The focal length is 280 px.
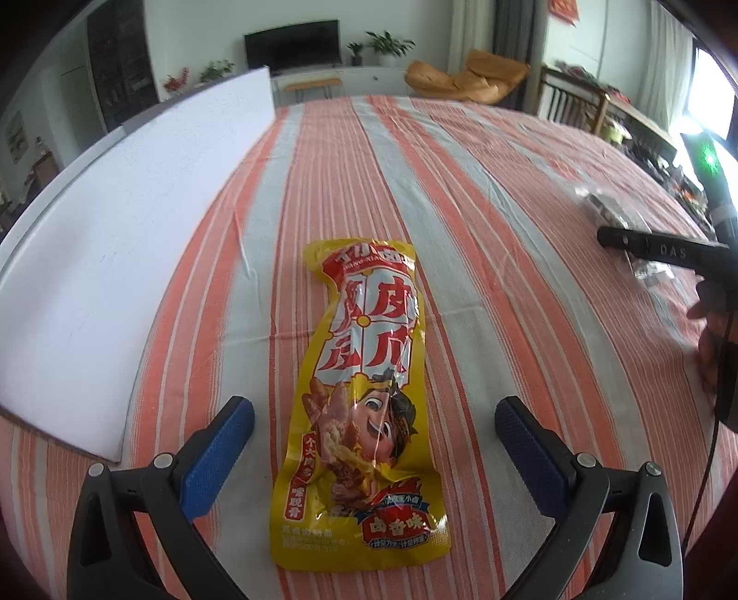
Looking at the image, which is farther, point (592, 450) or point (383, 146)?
point (383, 146)

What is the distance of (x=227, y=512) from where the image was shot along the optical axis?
0.084m

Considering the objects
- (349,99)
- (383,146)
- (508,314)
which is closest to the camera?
(508,314)

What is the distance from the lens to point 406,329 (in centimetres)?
11.1

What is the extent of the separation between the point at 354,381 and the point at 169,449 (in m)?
0.097

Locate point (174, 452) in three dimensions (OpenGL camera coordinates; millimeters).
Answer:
(-92, -62, -96)

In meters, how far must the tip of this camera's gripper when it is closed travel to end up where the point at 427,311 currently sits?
0.047

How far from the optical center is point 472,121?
0.354 meters

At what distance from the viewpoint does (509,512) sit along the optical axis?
8.4 centimetres

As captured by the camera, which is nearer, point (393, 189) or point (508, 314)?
point (508, 314)

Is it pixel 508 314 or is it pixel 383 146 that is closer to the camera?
pixel 508 314

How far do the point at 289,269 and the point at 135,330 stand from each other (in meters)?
0.101

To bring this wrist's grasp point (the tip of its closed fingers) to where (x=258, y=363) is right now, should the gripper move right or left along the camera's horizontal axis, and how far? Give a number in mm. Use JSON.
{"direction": "left", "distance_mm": 54}

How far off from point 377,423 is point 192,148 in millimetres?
230

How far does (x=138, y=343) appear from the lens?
0.398 ft

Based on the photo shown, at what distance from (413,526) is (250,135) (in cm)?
38.9

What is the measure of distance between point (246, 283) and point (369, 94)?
2717 millimetres

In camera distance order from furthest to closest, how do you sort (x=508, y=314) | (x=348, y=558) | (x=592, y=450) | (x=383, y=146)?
1. (x=383, y=146)
2. (x=508, y=314)
3. (x=592, y=450)
4. (x=348, y=558)

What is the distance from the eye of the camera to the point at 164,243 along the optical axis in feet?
0.482

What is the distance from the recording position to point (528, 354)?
0.126m

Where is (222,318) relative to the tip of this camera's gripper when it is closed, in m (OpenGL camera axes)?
(-0.082, 0.034, -0.008)

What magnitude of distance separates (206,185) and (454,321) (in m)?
0.223

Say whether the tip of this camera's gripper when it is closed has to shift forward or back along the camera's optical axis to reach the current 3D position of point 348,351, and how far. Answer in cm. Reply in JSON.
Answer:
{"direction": "back", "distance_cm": 2.9}

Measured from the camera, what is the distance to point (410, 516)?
0.251ft

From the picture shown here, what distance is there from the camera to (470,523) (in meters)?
0.084

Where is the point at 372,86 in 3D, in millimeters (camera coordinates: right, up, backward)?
(-16, 2066, -1946)

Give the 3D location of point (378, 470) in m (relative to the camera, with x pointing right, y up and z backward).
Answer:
(0.001, -0.049, -0.081)
